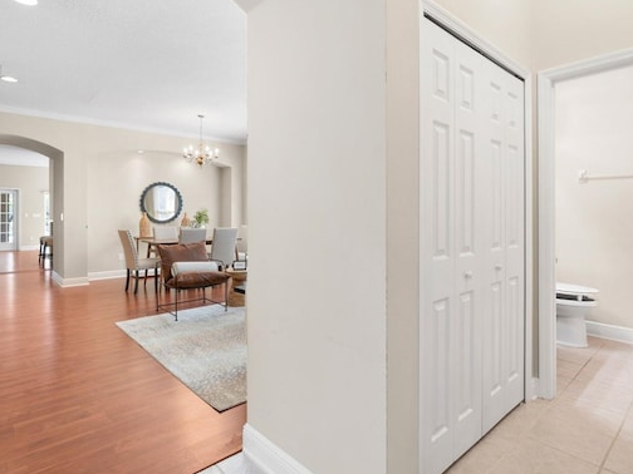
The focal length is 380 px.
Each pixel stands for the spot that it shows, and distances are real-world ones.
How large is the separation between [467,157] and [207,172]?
7640 millimetres

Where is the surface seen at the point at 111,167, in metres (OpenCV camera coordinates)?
(-3.91, -1.33, 7.30)

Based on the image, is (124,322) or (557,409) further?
(124,322)

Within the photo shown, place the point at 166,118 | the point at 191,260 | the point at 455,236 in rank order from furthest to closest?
1. the point at 166,118
2. the point at 191,260
3. the point at 455,236

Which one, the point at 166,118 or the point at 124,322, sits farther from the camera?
the point at 166,118

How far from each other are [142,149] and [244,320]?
14.9ft

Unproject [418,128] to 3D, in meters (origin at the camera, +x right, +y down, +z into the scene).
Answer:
(0.38, -0.40, 1.40)

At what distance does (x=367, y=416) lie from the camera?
1.34 metres

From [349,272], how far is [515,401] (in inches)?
64.9

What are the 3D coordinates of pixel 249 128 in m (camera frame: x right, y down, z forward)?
(-0.32, -0.53, 1.85)

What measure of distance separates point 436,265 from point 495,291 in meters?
0.66

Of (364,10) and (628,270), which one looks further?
(628,270)

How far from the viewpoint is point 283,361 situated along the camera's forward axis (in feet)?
5.58

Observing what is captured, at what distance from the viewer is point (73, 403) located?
2.43 metres

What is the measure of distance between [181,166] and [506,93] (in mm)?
7354

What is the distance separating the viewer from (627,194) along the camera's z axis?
353 centimetres

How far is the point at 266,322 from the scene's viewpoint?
1796mm

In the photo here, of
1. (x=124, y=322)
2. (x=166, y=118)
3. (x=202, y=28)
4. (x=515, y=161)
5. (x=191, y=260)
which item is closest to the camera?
(x=515, y=161)

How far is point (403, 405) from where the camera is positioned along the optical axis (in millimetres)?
1355

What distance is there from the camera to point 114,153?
24.0ft

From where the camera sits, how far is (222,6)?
3049mm

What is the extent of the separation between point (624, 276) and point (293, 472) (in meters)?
3.62

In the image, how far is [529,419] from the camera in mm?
2208
